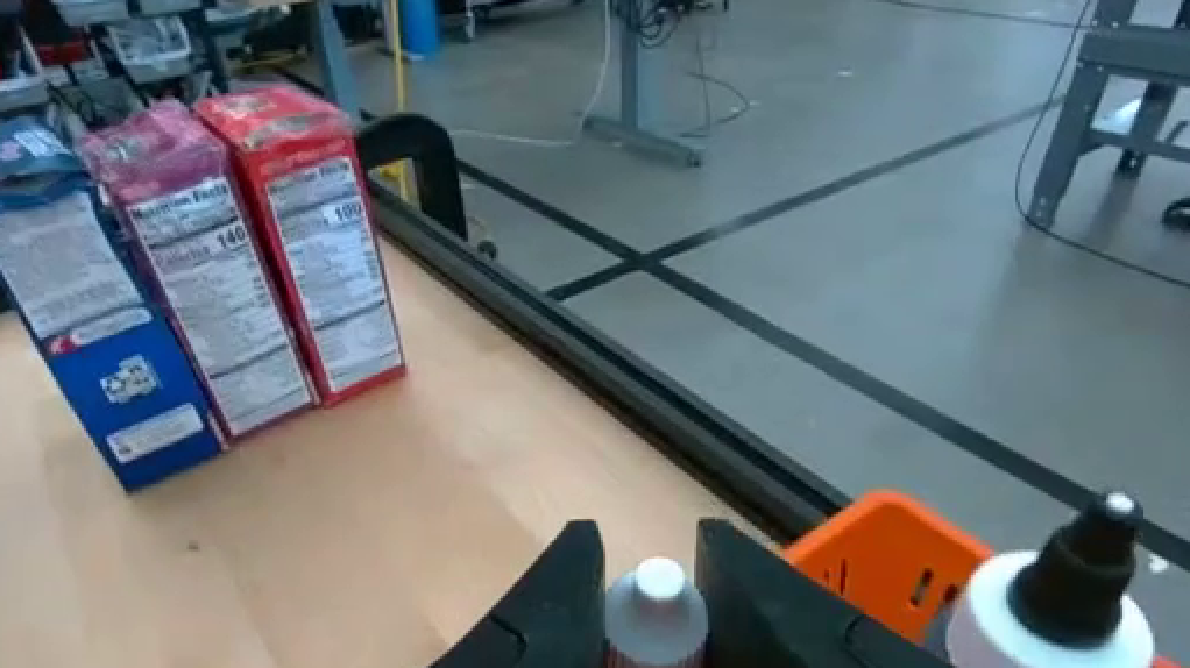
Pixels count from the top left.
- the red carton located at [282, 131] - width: 4.3 cm.
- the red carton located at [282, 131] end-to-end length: 12.9 cm.
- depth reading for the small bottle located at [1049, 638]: 11.7 cm.
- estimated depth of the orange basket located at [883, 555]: 20.0 cm.
